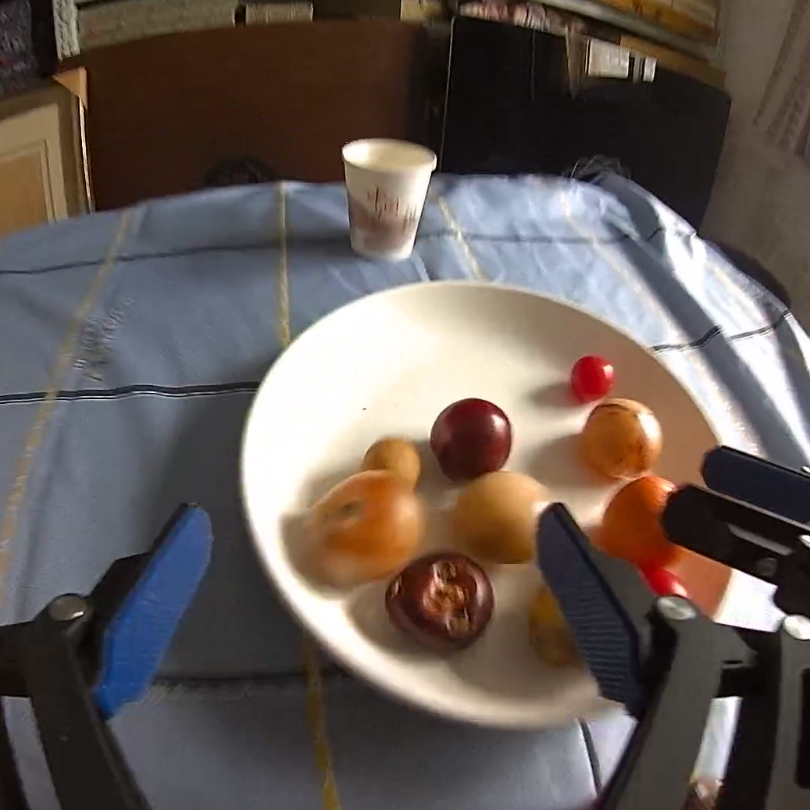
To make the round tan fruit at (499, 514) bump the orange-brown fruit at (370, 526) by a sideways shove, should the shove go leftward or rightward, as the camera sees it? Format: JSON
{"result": "leftward"}
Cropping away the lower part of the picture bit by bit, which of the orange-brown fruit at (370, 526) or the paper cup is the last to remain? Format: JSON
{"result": "the paper cup"}
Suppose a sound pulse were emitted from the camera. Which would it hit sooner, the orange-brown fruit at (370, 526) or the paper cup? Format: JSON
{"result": "the orange-brown fruit"}
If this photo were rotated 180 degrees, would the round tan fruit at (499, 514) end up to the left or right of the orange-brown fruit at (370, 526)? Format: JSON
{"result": "left"}
